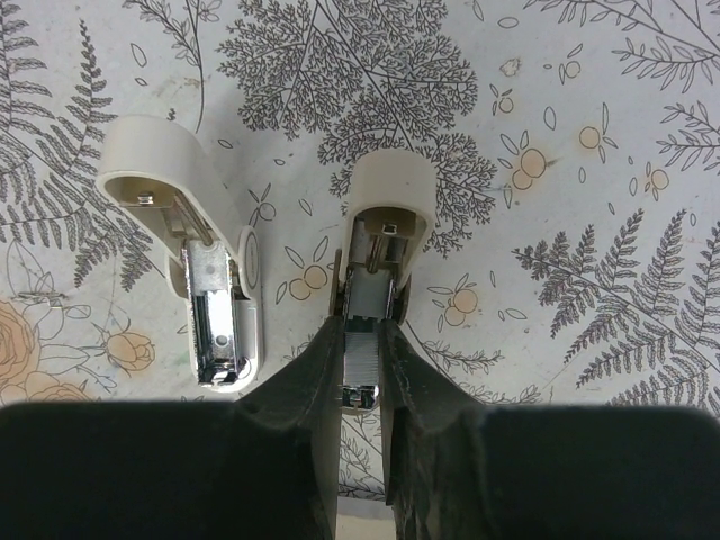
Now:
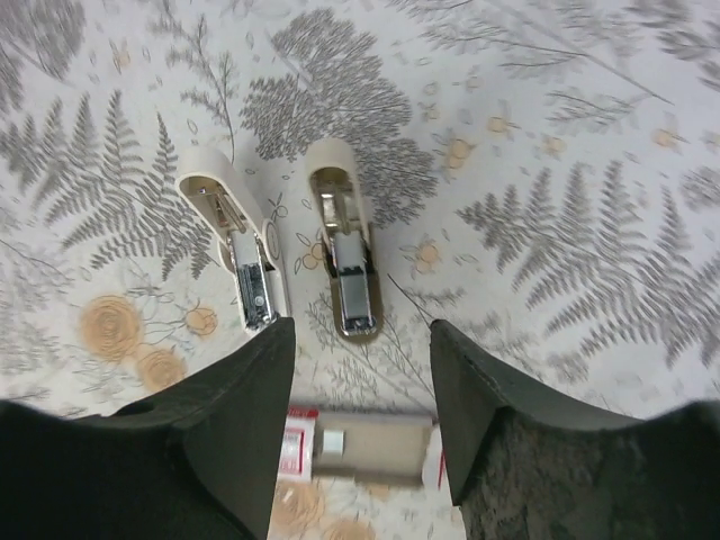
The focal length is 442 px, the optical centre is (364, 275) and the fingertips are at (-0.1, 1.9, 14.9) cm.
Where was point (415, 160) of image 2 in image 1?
[470, 168]
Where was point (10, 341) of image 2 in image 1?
out of view
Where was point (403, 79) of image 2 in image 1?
[473, 43]
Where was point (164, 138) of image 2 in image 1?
[90, 66]
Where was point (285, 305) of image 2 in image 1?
[257, 346]
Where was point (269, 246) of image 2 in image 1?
[246, 271]
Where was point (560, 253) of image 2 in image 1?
[632, 323]
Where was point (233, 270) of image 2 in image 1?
[186, 295]
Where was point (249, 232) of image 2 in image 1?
[217, 245]
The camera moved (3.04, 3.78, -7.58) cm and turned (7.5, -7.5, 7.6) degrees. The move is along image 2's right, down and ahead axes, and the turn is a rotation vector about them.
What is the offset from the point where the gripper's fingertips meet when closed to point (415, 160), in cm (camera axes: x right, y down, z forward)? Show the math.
Match in image 1: (470, 168)
Lens distortion: small
With the camera's turn undone = (470, 168) rotated by (-7.5, 7.5, -7.6) degrees = (518, 208)
Shift in x = 518 − 415 = 103 px
Pixels from centre = 518 − 364 = 154 px
Depth = (focal length × move right − pixels from centre × move ahead) ÷ shift = (442 × 3.04 − 154 × (-7.58)) ÷ 103 = (1343.68 − (-1167.32)) ÷ 103 = 2511 ÷ 103 = 24.4 cm
Right of the camera = (x − centre x) × depth ÷ focal length = (415 − 364) × 24.4 ÷ 442 = 2.8 cm
Down from the camera = (y − centre y) × depth ÷ focal length = (160 − 275) × 24.4 ÷ 442 = -6.3 cm
From the fingertips = (right, down, depth) − fingertips = (2.8, -6.3, 24.4) − (-0.1, 1.9, 14.9) = (2.9, -8.2, 9.5) cm
Is that point where the fingertips would close? no
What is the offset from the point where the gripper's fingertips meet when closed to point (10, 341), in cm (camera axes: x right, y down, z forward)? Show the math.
Match in image 1: out of view, so can't triangulate
Estimated depth ≈ 26.6 cm
Right of the camera ≈ -21.6 cm
Down from the camera ≈ 4.1 cm
From the fingertips = (right, down, depth) − fingertips = (-21.6, 4.1, 26.6) − (-0.1, 1.9, 14.9) = (-21.5, 2.2, 11.7) cm
Is that point where the fingertips would close? no
